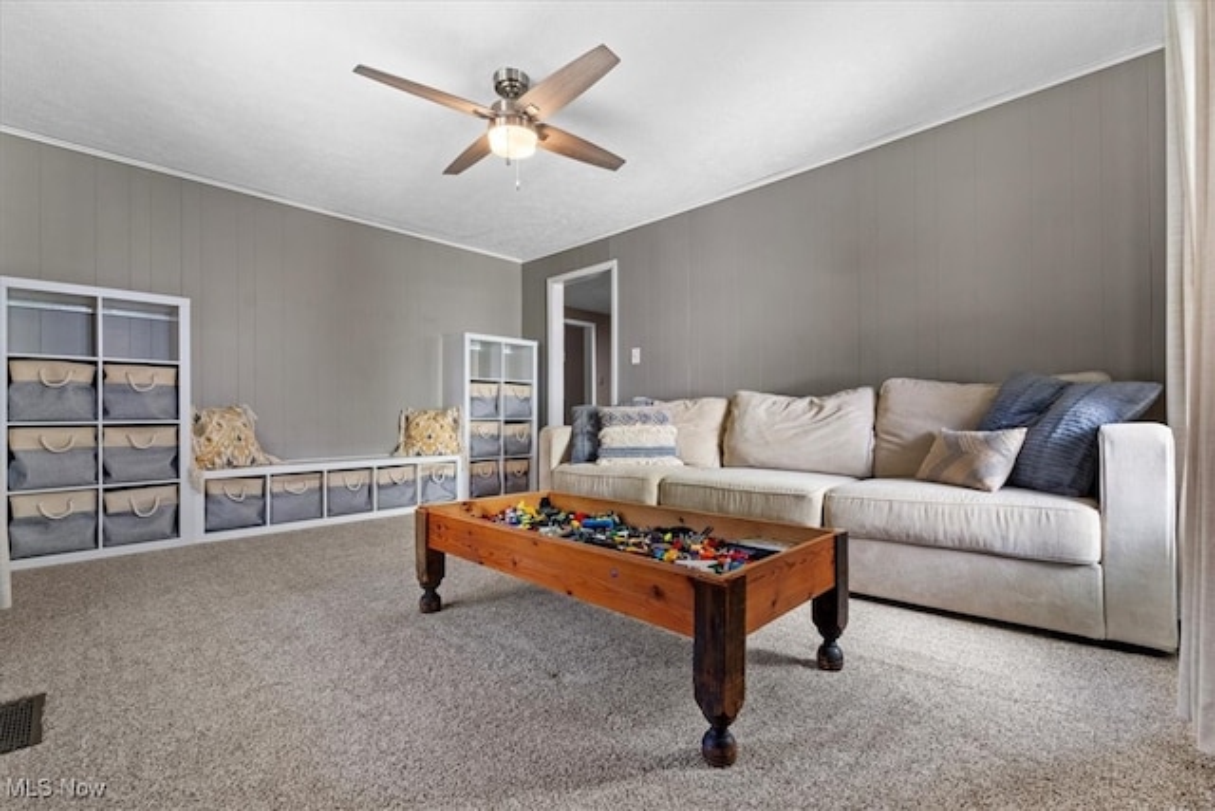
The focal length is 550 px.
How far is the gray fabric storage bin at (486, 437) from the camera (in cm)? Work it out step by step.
Opposite edges: (484, 421), (484, 458)
Actual span ≈ 30.9 cm
Span in pixels = 458 - 421 = 37 px
Distance from the camera = focal length * actual span / span in pixels = 550 * 30.9 / 37 = 459.3 cm
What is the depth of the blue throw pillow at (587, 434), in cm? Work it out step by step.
Opposite edges: (587, 404), (584, 463)
Actual span ≈ 36.3 cm
Span in pixels = sqrt((587 - 584)^2 + (463 - 404)^2) = 59 px
Distance from the camera = focal length * actual span / span in pixels = 550 * 36.3 / 59 = 338.4 cm
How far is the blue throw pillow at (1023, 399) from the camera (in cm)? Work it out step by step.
Opposite edges: (976, 428), (1070, 381)
Actual span ≈ 41.9 cm
Span in pixels = sqrt((1070 - 976)^2 + (428 - 381)^2) = 105 px
Distance from the camera = focal length * actual span / span in pixels = 550 * 41.9 / 105 = 219.5 cm
